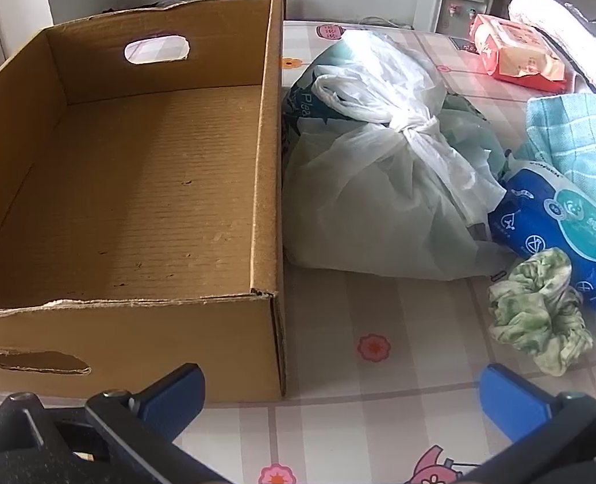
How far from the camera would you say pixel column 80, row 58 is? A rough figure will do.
about 17 inches

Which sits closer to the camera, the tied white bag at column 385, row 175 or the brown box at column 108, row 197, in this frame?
the tied white bag

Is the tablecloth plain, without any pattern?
No, it is patterned

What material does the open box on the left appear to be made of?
The box appears to be made of cardboard.

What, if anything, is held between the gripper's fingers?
Nothing

